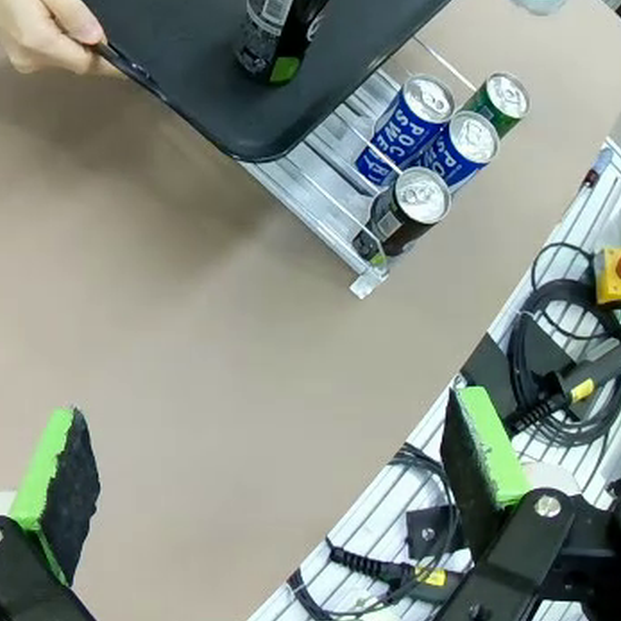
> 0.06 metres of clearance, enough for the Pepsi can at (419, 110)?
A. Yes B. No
A
